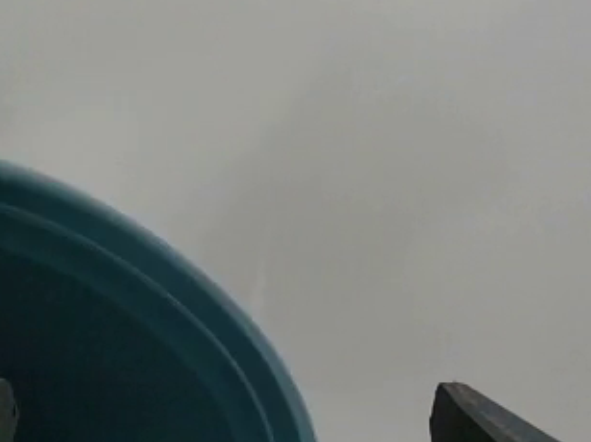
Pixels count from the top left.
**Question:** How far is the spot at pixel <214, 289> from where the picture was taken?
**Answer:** Around 34.1 centimetres.

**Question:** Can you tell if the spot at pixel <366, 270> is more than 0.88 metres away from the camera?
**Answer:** No.

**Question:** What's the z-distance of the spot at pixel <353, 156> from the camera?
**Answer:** Around 48.6 centimetres.

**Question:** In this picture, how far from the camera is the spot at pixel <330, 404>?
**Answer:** Around 54.9 centimetres.

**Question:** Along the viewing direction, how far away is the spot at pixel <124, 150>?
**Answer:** Around 54.8 centimetres.

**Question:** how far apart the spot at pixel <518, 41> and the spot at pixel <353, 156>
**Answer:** Around 11.6 centimetres.

